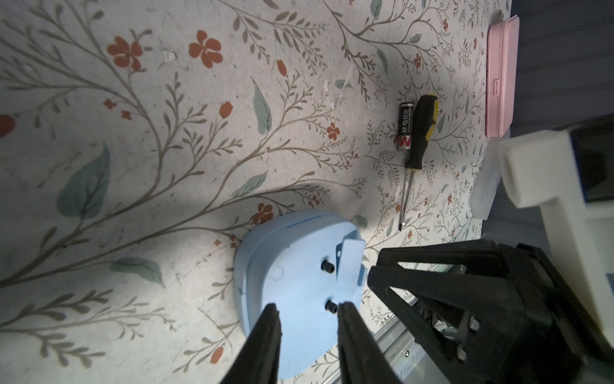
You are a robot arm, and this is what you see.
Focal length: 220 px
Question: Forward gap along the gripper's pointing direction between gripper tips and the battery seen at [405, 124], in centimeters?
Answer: 17.6

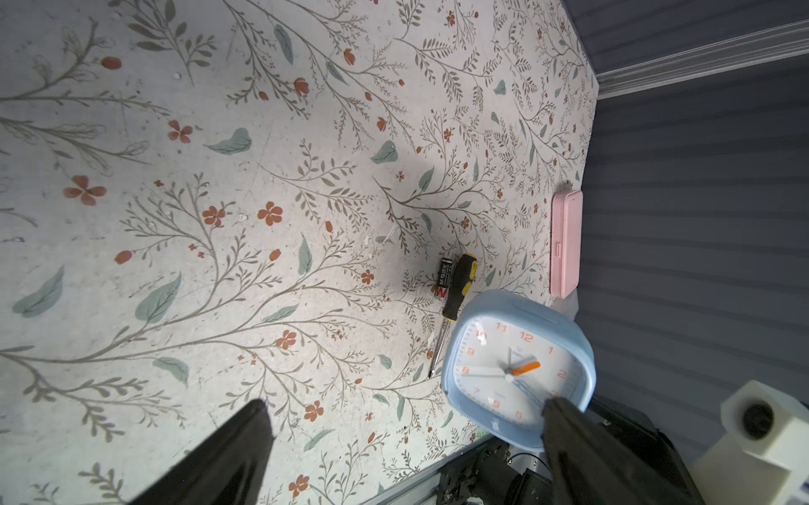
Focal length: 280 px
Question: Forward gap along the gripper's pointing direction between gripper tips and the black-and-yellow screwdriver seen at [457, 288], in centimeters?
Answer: 22.6

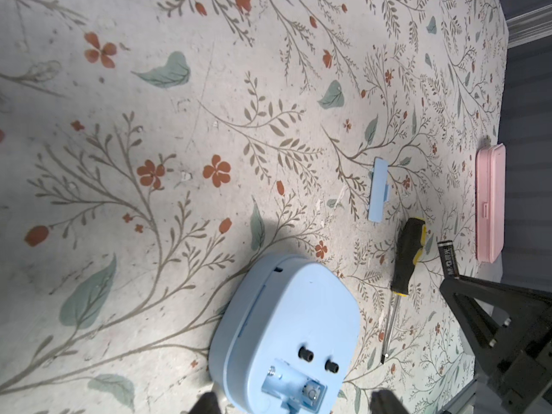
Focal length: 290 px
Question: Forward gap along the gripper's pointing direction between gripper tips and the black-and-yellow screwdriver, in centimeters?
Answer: 20.0

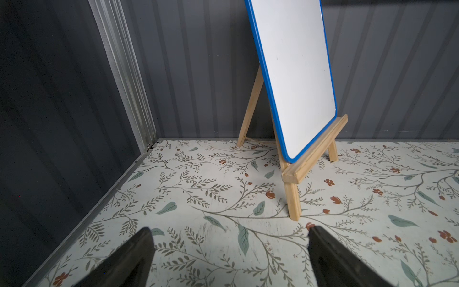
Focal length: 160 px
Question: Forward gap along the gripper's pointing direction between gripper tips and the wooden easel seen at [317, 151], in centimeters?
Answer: 14.0

